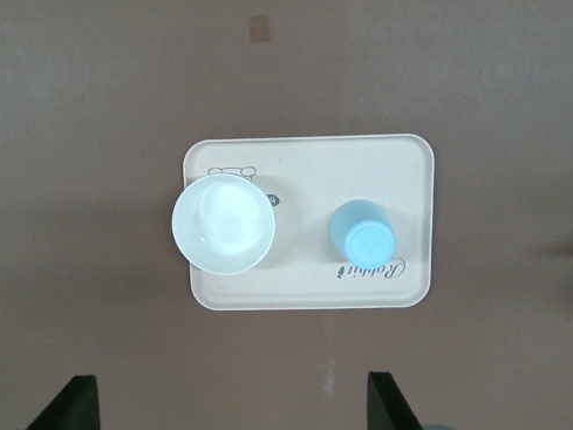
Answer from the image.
- From the camera's view, if the gripper moved a little leftward, would the space between it and the light blue cup get larger or smaller?
- Larger
- If the arm jogs its gripper a bit to the right in the camera image, does that move it toward or away from the light blue cup?
- Toward
